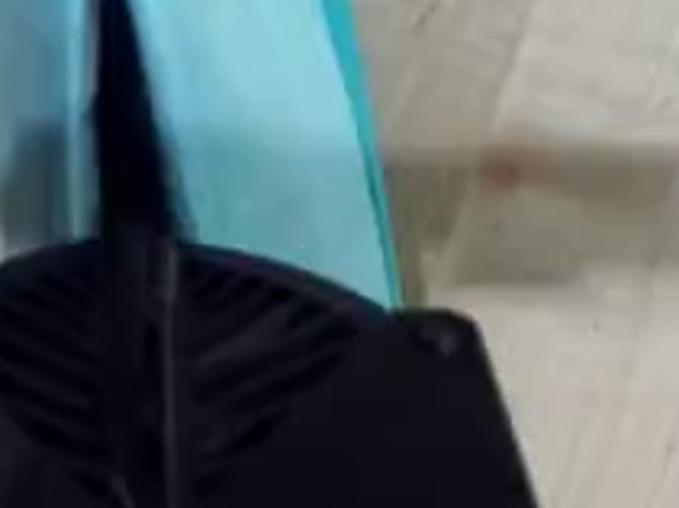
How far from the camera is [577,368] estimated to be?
31.3 centimetres

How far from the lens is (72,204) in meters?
0.212

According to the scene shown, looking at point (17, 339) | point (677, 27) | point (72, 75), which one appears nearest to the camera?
point (17, 339)

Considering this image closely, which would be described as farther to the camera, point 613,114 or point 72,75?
point 613,114

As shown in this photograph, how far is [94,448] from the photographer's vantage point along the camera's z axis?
15.9cm

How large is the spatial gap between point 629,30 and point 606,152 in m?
0.030

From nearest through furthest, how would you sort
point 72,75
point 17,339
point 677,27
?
1. point 17,339
2. point 72,75
3. point 677,27

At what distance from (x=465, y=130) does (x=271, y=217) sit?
8.7 centimetres

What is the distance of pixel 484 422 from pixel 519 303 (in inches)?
5.89

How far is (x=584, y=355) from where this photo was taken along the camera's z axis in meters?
0.312

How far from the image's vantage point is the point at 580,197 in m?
0.307

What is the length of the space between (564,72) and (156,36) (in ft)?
0.410

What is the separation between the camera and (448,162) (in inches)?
11.99

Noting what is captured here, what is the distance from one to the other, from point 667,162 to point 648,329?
4.2cm

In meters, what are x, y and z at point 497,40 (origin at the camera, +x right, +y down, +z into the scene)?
(0.038, -0.054, 0.301)

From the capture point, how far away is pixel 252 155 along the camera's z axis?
22.8cm

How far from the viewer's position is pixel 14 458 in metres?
0.148

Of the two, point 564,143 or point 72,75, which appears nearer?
point 72,75

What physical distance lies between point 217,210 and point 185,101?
0.022 metres

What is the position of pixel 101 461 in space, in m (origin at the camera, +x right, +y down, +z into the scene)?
(-0.032, 0.028, 0.157)

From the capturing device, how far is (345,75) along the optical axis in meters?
0.274

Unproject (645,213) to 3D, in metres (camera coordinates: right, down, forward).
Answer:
(0.074, -0.011, 0.308)
